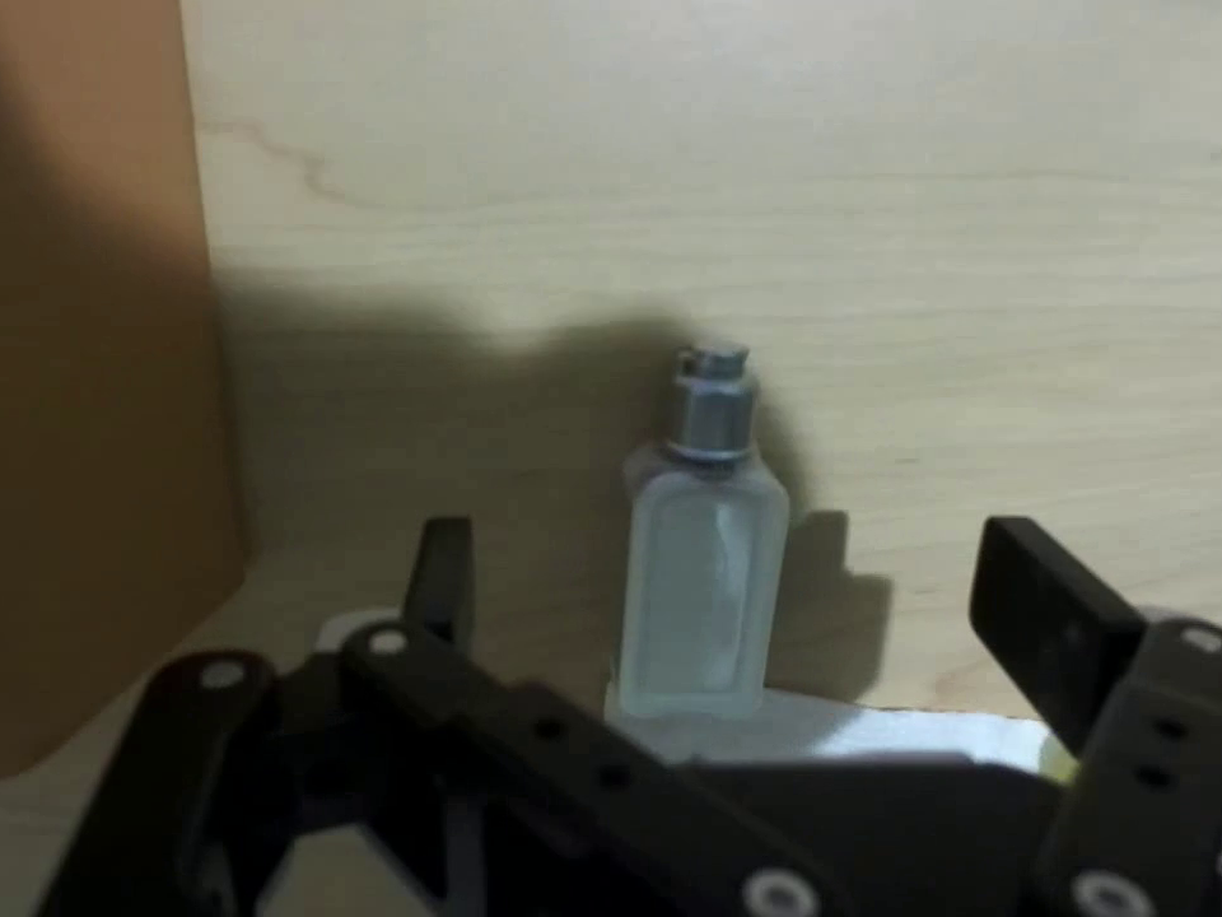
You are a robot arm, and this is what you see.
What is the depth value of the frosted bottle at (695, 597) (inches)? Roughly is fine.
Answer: roughly 7 in
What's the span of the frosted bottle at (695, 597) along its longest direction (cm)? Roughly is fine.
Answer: roughly 8 cm
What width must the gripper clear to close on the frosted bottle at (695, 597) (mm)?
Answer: roughly 31 mm
